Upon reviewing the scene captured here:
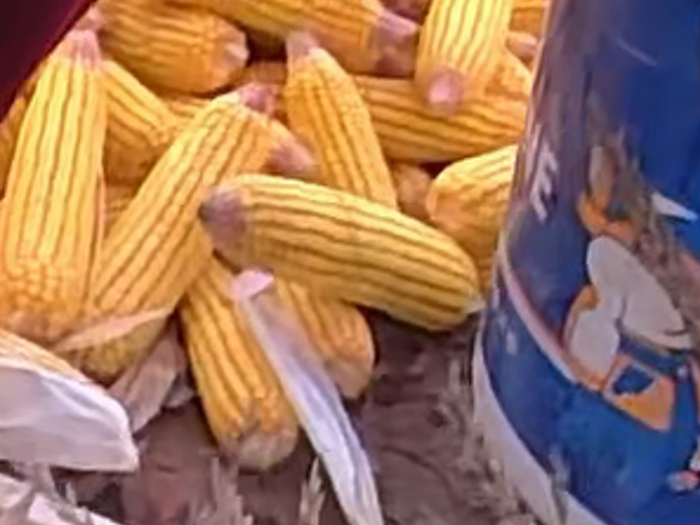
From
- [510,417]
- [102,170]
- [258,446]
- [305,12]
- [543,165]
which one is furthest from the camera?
[305,12]

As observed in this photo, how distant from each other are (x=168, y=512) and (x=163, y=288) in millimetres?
148

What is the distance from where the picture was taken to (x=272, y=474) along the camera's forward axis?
78.2 centimetres

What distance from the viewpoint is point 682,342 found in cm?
57.6

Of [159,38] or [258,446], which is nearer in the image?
[258,446]

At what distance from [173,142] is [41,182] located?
0.302 ft

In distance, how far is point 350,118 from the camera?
3.164 feet

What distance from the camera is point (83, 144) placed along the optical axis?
34.35 inches

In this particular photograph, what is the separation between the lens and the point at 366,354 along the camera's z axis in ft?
2.82

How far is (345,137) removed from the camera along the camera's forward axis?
0.96m

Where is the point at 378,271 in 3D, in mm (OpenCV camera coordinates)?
(16, 5, 864)

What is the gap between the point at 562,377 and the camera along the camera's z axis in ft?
2.10

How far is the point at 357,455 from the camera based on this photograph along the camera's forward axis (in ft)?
2.59

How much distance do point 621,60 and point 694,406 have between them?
0.14 m

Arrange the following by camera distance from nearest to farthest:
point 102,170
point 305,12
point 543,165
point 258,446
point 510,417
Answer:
point 543,165, point 510,417, point 258,446, point 102,170, point 305,12

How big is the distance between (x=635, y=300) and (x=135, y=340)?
344mm

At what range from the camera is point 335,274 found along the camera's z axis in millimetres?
860

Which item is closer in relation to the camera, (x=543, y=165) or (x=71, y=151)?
(x=543, y=165)

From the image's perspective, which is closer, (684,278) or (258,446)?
(684,278)

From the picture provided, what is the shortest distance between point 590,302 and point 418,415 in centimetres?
27.4

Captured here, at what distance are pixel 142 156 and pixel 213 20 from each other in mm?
117

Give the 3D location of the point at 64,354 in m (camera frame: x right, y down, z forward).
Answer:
(-0.153, 0.049, 0.817)

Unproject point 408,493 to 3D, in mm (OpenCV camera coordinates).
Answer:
(32, 124, 832)
